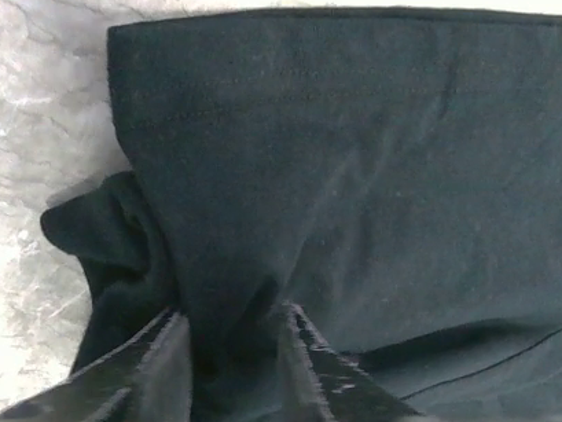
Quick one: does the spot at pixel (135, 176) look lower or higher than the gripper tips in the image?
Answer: higher
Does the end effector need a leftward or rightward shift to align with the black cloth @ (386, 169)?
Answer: right
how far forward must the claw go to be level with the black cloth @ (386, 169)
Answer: 5.1 cm
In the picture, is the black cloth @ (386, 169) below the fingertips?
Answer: no
